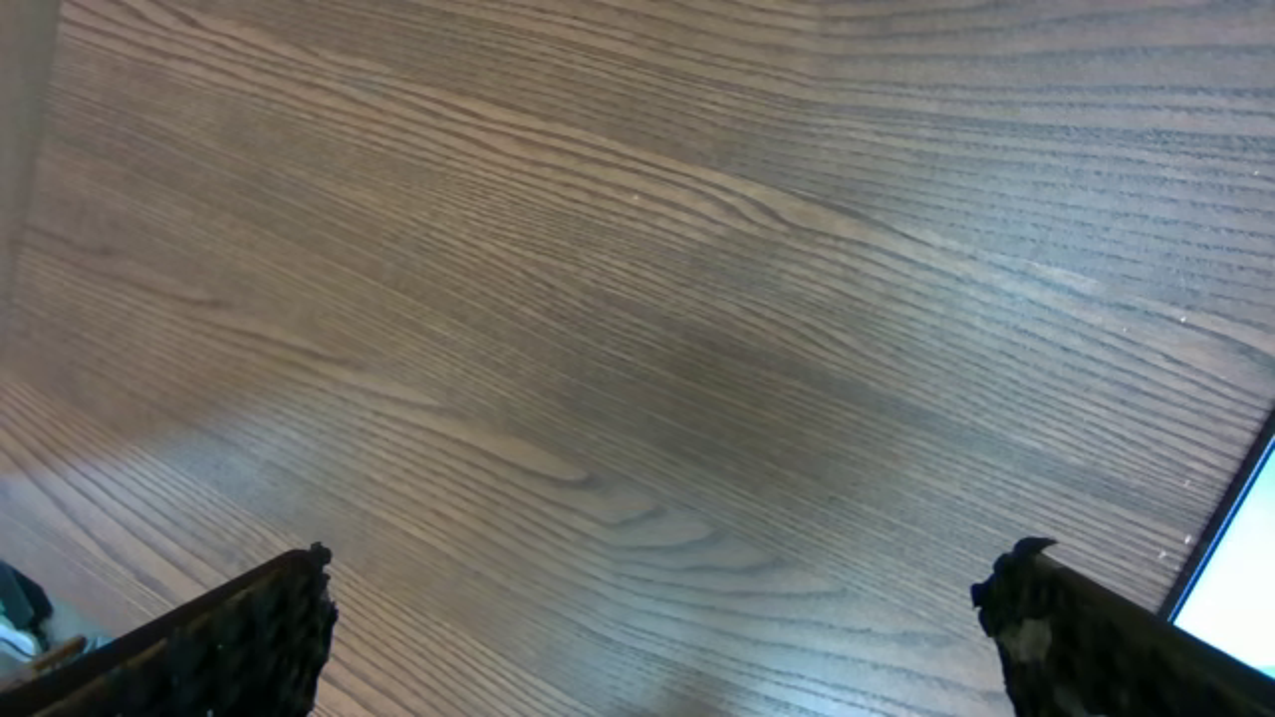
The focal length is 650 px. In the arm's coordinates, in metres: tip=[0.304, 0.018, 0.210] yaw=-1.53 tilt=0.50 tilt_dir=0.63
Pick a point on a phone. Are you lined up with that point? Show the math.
Phone: pixel (1220, 606)
Spot straight below the gripper: (774, 412)
Offset right in the picture: about 0.175 m
Offset up in the picture: about -0.069 m
Picture right, in the arm's axes = (cos(yaw), sin(yaw)) = (cos(-1.53), sin(-1.53)) = (0.041, -0.999)
Picture up, in the arm's axes = (-sin(yaw), cos(yaw)) = (0.999, 0.041)
Move = offset right * picture right + offset up * picture up = 0.175 * (0.041, -0.999) + (-0.069) * (0.999, 0.041) = (-0.062, -0.178) m
Goal = tip + move = (0.304, 0.018) + (-0.062, -0.178) = (0.242, -0.160) m
Distance to move = sqrt((-0.062)^2 + (-0.178)^2) = 0.188 m
Lined up (within 0.02 m)? 0.188 >= 0.02, so no
